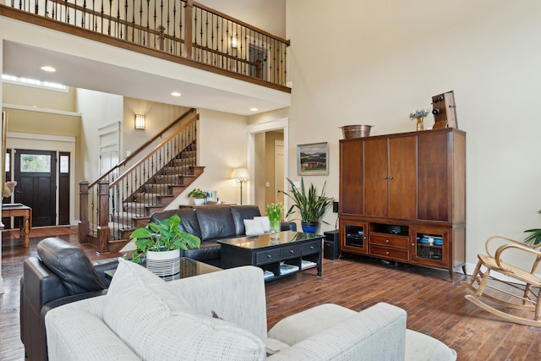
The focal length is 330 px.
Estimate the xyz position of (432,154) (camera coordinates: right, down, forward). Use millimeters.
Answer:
(2090, -338, 4254)

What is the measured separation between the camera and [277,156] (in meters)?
9.13

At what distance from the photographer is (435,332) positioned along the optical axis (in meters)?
2.68

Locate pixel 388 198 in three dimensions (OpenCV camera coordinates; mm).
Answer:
(1677, 253, 4688)

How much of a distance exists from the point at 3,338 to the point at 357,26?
20.2ft

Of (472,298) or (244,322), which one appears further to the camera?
(472,298)

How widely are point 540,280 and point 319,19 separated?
213 inches

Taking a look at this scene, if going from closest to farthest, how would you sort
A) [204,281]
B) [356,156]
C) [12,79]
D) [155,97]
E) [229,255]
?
[204,281] < [229,255] < [356,156] < [155,97] < [12,79]

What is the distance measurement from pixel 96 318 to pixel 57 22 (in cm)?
399

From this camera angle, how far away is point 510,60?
4129mm

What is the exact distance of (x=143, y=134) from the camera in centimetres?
777

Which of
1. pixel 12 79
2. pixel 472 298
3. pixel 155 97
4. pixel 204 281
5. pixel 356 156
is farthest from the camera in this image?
pixel 12 79

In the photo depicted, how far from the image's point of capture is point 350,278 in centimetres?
421

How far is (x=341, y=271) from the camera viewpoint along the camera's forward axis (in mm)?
4539

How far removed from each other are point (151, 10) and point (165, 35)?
2.32 metres

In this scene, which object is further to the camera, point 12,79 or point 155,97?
point 12,79

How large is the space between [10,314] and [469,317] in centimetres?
414

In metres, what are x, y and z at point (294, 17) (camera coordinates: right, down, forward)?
(0.50, -3.38, 6.82)

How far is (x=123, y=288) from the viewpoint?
112 centimetres

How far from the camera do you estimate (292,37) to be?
6.85 m

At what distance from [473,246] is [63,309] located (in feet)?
15.7

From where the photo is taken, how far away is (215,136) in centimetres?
735

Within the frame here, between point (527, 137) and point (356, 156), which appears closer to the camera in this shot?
point (527, 137)
